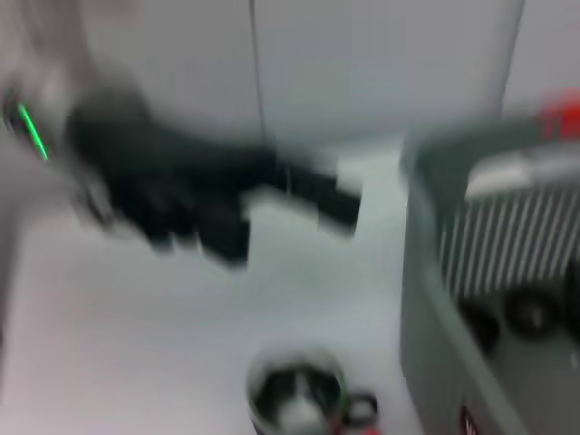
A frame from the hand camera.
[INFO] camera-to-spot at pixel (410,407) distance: 41.1 centimetres.
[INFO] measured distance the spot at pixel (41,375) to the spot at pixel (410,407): 28.9 centimetres.
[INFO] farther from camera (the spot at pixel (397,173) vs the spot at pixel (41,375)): The spot at pixel (397,173).
